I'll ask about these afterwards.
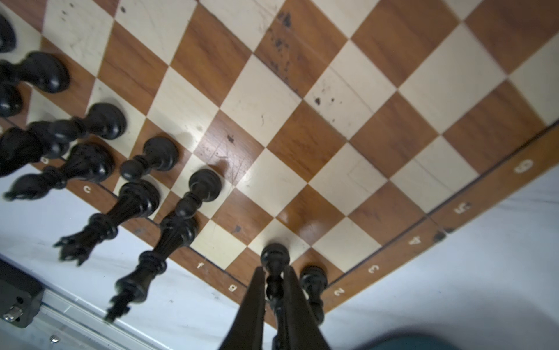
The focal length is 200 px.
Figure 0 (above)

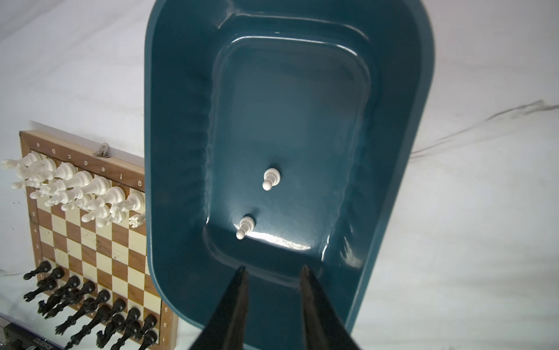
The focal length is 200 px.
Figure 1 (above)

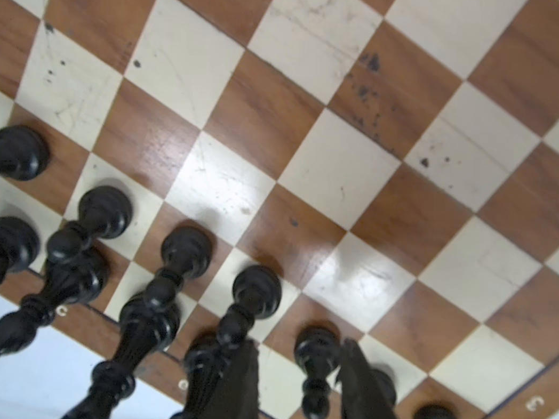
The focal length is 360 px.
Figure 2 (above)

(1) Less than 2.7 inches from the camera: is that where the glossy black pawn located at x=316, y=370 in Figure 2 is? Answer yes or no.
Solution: no
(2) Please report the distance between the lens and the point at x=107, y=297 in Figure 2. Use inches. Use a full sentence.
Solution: The camera sees the point at x=107, y=297 in Figure 2 at a depth of 5.2 inches.
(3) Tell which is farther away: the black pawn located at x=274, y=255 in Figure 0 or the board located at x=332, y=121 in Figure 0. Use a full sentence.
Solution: Of the black pawn located at x=274, y=255 in Figure 0 and the board located at x=332, y=121 in Figure 0, the one with the larger depth is the black pawn.
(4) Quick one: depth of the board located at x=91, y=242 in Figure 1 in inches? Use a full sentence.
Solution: The camera sees the board located at x=91, y=242 in Figure 1 at a depth of 10.1 inches.
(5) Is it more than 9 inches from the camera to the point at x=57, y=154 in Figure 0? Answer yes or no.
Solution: no
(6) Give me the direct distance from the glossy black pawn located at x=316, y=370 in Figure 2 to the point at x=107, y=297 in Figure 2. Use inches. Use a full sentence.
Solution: The glossy black pawn located at x=316, y=370 in Figure 2 and the point at x=107, y=297 in Figure 2 sit about 2.9 inches from each other.
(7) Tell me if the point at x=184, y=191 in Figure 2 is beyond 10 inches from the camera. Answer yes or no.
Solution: no
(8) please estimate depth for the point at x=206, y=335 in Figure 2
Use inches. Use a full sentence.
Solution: The image puts the point at x=206, y=335 in Figure 2 at a depth of 5.2 inches.
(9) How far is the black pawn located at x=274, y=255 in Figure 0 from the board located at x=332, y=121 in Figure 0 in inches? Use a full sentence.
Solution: The actual distance between the black pawn located at x=274, y=255 in Figure 0 and the board located at x=332, y=121 in Figure 0 is close to 2.7 inches.
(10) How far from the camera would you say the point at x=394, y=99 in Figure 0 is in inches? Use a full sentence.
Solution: Along the camera's viewing axis, the point at x=394, y=99 in Figure 0 is 3.0 inches out.
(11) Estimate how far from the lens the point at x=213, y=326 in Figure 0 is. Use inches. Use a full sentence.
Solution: The camera sees the point at x=213, y=326 in Figure 0 at a depth of 6.7 inches.
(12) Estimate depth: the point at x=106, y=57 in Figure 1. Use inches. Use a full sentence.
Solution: From where the picture was taken, the point at x=106, y=57 in Figure 1 is about 8.2 inches away.
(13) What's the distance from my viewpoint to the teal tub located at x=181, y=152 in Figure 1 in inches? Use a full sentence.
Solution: The image puts the teal tub located at x=181, y=152 in Figure 1 at a depth of 6.5 inches.
